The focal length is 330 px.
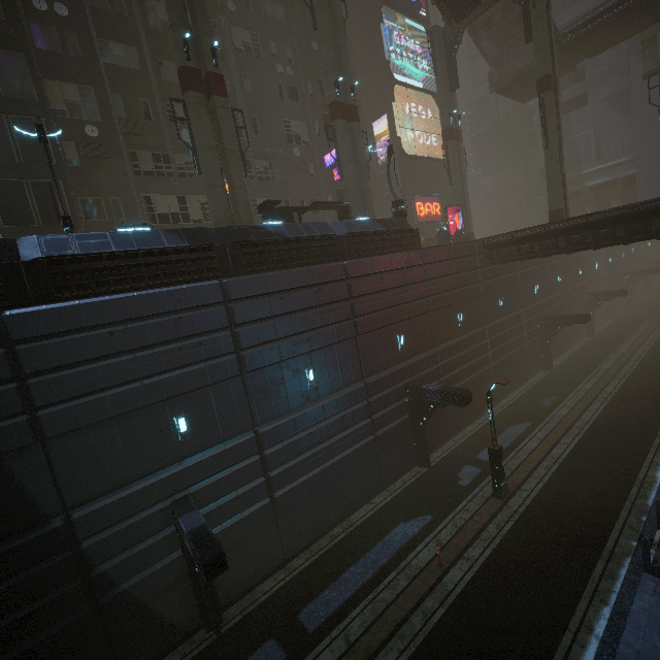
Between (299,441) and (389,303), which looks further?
(389,303)

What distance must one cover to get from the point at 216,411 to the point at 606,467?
59.7 feet

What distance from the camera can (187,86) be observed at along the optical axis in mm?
15516

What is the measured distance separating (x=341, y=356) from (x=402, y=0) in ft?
129

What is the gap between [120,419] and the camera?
10359 mm

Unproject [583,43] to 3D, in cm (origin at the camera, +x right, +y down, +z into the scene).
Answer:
(2063, -2332, 2689)

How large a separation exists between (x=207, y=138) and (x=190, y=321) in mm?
10190

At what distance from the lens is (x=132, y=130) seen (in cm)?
1978

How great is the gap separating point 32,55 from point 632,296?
65.5m

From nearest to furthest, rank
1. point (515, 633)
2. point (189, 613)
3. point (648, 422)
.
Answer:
1. point (515, 633)
2. point (189, 613)
3. point (648, 422)

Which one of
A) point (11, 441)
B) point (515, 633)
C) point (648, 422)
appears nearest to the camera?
point (11, 441)

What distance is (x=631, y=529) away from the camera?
1234cm

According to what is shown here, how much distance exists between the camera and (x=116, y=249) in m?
10.7

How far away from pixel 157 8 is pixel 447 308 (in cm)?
2659

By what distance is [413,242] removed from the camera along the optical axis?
775 inches

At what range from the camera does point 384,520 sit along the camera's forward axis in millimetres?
15180

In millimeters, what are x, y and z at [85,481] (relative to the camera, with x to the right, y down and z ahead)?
(-7289, 4496, 9820)

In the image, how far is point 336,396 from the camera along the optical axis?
15.4m

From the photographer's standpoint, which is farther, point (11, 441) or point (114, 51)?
point (114, 51)

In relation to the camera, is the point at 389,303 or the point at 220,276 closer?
the point at 220,276

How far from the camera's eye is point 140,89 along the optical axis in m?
20.4

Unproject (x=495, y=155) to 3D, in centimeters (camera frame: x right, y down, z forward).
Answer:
(2685, -2835, 5353)

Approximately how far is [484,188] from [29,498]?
6605 centimetres
